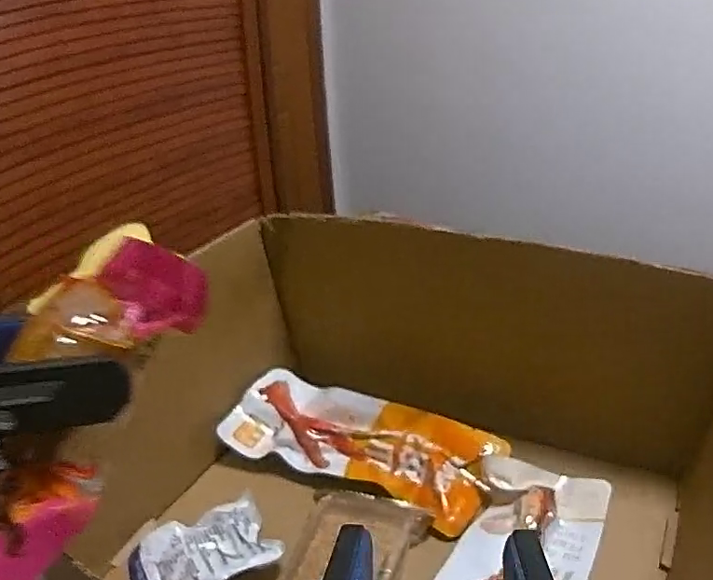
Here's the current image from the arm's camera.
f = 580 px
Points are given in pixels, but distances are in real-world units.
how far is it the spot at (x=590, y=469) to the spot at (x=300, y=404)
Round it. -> 18 centimeters
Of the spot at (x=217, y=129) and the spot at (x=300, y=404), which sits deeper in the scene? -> the spot at (x=217, y=129)
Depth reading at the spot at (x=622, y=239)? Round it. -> 187 centimeters
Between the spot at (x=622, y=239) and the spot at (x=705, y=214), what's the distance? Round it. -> 32 centimeters
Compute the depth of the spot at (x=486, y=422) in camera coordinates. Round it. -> 33 centimeters
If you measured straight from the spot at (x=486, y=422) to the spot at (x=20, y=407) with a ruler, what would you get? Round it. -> 27 centimeters
